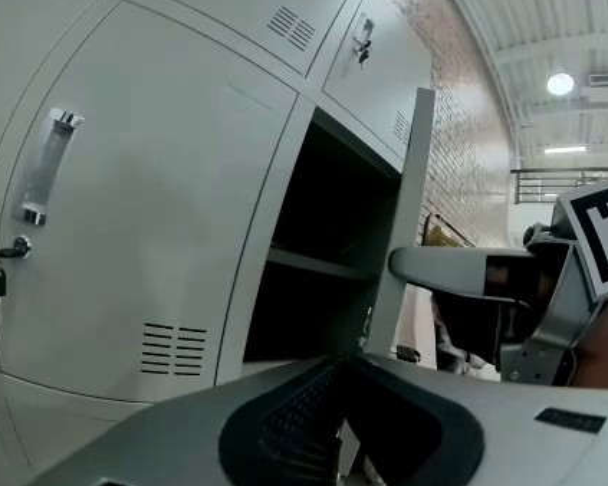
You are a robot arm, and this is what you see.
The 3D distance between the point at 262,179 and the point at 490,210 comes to 337.1 cm.
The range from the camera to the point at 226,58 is 21.1 cm.
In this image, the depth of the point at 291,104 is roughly 26.2 cm.
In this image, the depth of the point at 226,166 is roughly 23.1 cm.
